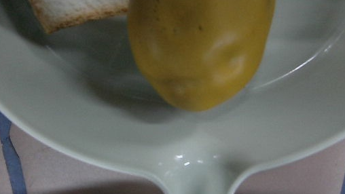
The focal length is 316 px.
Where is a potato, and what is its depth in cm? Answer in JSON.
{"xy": [202, 22], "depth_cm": 11.7}
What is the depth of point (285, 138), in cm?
15.0
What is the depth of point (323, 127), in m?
0.145
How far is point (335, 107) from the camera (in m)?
0.149
